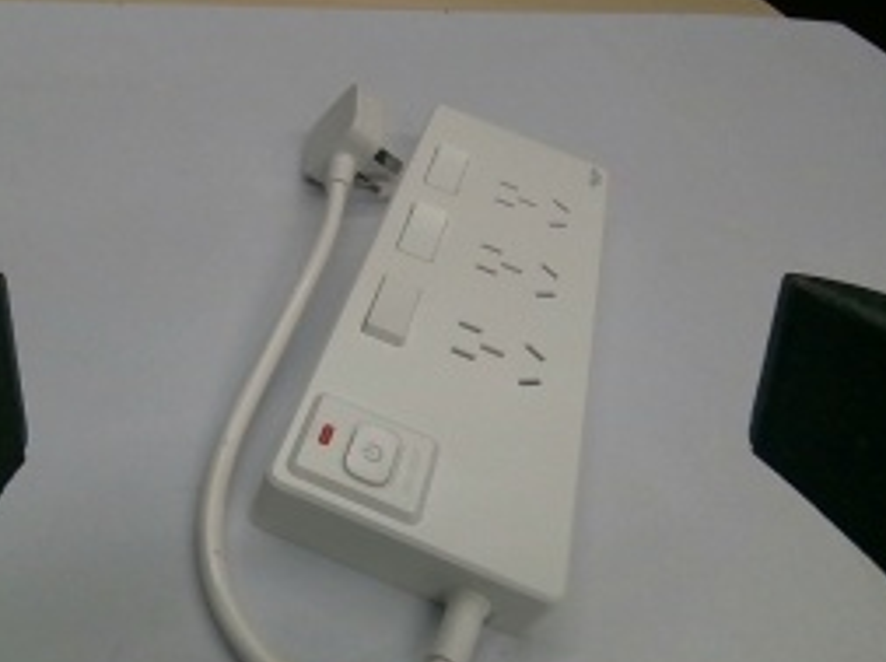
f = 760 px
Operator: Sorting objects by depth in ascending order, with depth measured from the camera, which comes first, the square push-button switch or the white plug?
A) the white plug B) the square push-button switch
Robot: B
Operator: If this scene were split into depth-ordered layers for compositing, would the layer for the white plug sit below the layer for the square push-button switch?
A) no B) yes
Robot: B
